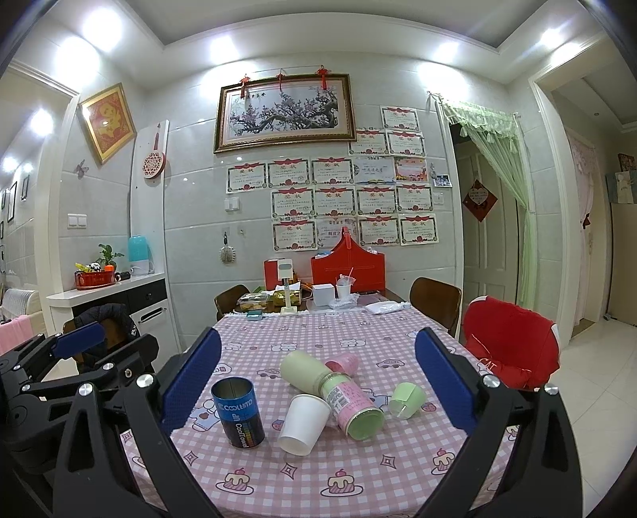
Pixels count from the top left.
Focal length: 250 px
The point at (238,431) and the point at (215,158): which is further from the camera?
point at (215,158)
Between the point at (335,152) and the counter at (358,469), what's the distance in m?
1.61
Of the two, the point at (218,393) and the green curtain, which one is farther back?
green curtain
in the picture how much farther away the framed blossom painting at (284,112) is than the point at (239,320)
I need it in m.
0.50
